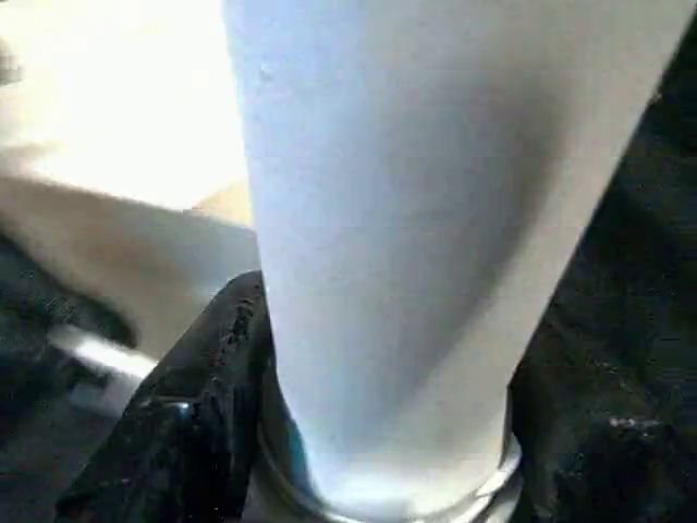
How far does point (505, 457) lie from the point of view of this shot? In meters, please.
roughly 0.082 meters
